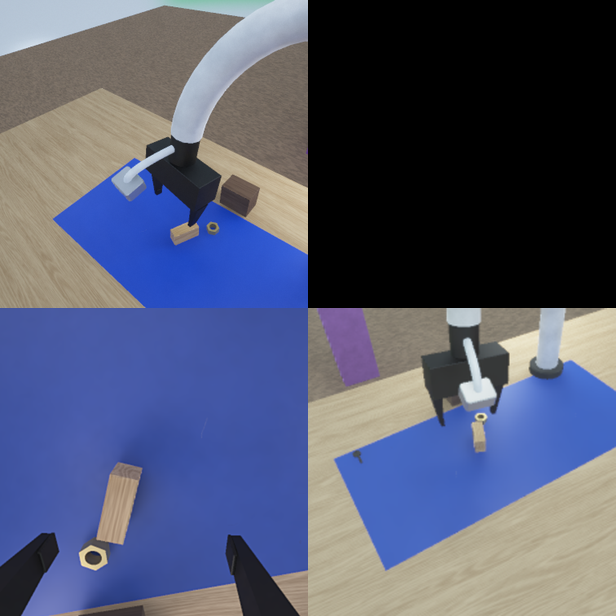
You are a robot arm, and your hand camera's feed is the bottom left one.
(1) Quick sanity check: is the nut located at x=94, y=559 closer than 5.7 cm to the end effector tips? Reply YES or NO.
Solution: NO
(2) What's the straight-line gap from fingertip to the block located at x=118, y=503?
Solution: Approx. 5.7 cm
